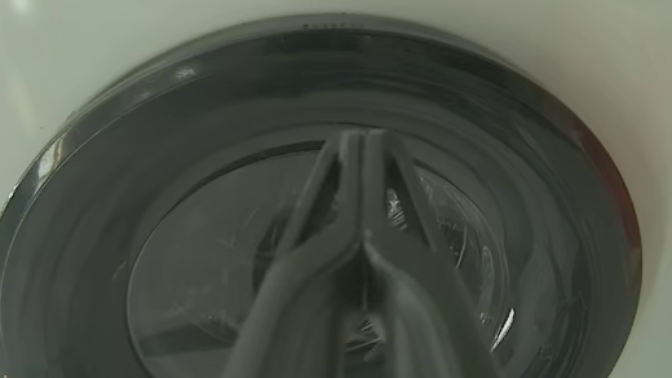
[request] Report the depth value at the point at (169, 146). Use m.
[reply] Somewhere near 0.426 m.
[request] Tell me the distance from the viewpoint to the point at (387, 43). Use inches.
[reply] It's about 15.6 in away.
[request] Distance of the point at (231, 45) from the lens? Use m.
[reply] Approximately 0.394 m.
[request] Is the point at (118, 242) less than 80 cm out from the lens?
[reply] yep
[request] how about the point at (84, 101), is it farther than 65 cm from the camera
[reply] nope
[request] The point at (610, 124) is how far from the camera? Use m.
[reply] It's 0.458 m away.
